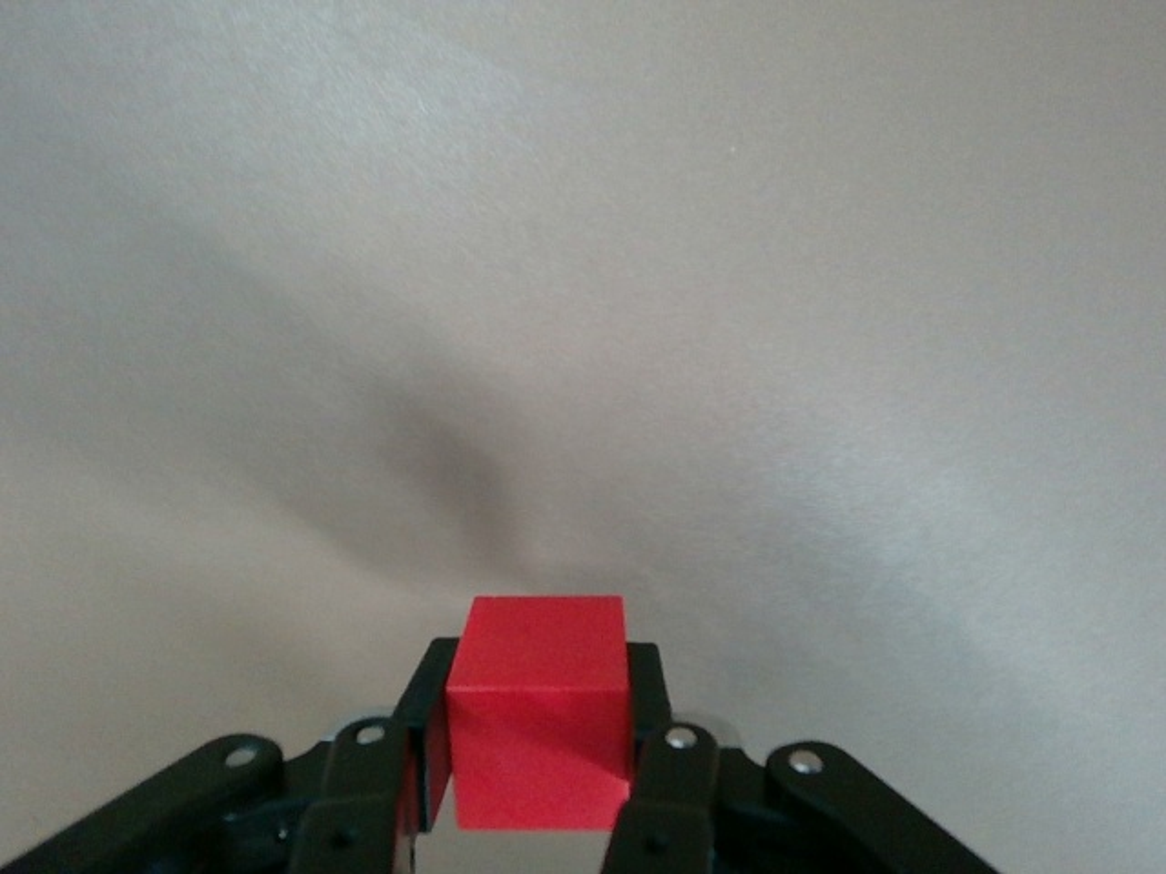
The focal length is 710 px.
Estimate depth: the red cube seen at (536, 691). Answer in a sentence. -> The red cube seen at (536, 691) is at a depth of 132 mm.
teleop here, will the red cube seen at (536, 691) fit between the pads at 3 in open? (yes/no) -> Yes
